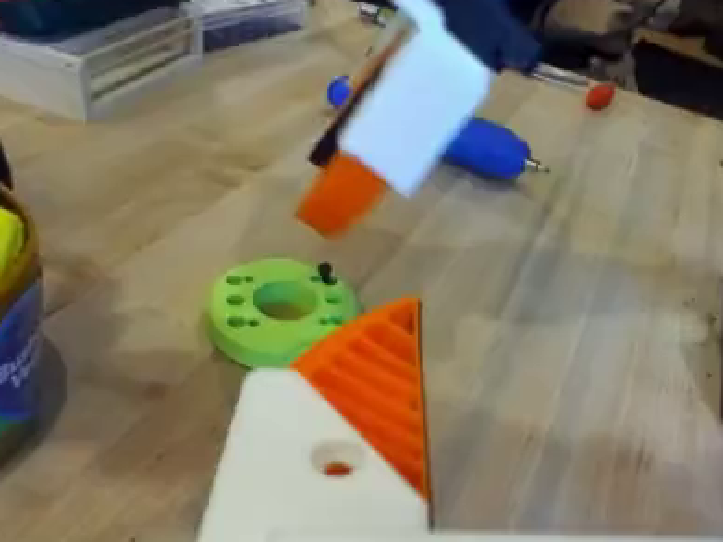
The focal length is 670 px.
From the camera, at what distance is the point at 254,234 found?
48.9 centimetres

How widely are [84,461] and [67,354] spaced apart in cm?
7.5

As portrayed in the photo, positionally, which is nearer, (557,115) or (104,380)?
(104,380)

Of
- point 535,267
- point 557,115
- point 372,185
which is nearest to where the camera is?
point 372,185

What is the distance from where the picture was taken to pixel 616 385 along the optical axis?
1.347ft

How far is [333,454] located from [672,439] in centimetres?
31.8

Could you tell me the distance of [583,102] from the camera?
822mm

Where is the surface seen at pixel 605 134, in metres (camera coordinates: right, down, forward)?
(0.277, -0.155, 0.749)

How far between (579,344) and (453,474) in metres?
0.15

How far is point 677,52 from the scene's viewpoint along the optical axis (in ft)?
5.41

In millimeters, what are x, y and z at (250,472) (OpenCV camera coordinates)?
(-20, 37, 125)

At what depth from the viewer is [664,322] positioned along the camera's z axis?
1.554 feet

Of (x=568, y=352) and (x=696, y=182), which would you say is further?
(x=696, y=182)

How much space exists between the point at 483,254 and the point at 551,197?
136mm

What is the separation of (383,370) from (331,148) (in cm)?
19.4

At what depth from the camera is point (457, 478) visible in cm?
33.9

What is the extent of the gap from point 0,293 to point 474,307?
285 mm

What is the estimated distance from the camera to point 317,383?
15.6cm

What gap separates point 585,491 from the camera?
341 mm

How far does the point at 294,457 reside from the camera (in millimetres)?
128

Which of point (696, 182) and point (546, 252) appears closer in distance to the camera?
point (546, 252)

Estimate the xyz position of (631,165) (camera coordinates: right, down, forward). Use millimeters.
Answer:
(284, -111, 688)

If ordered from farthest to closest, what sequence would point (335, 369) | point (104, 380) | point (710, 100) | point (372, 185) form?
point (710, 100)
point (104, 380)
point (372, 185)
point (335, 369)
